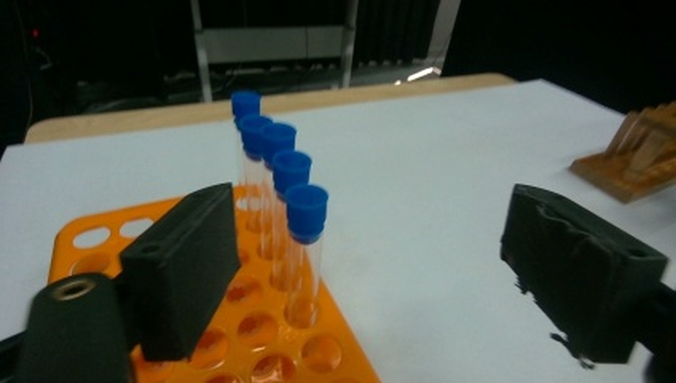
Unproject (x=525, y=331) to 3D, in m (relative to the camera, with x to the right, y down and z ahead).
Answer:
(0.124, 0.092, 0.227)

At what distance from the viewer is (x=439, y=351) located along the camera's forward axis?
0.210 m

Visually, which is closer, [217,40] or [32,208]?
[32,208]

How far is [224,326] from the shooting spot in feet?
0.523

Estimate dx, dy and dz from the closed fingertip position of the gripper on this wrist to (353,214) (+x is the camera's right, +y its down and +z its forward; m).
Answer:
(0.003, 0.012, 0.189)

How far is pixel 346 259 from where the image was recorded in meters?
0.261

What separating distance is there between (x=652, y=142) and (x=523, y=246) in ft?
1.198

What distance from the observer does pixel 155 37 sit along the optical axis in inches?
55.22

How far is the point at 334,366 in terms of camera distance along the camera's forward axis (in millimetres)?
156

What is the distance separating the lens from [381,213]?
307 millimetres

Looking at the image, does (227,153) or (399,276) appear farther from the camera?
(227,153)

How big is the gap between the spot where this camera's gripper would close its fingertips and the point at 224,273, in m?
0.048

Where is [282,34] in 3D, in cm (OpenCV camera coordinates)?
(-26.9, -77.0, 168.5)

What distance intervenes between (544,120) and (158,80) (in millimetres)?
1515

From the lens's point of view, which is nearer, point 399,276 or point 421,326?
point 421,326

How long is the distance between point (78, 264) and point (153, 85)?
1591 millimetres

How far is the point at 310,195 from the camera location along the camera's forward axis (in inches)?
5.27

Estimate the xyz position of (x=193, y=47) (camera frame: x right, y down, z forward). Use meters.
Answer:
(-0.821, -0.825, 1.958)

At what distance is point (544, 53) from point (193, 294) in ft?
4.540

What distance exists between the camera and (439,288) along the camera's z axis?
248 mm

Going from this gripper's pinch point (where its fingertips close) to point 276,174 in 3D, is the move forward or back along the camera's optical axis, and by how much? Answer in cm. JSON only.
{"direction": "forward", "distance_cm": 2.7}

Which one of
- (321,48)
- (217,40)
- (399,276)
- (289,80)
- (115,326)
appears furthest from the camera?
(289,80)

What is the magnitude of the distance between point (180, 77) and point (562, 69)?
1892 mm

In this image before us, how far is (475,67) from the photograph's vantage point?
1437 millimetres

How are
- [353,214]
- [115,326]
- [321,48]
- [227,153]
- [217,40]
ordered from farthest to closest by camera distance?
1. [321,48]
2. [217,40]
3. [227,153]
4. [353,214]
5. [115,326]

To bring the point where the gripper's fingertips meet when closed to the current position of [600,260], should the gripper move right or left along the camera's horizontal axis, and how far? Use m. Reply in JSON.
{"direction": "right", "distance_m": 0.038}

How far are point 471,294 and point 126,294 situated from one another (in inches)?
9.17
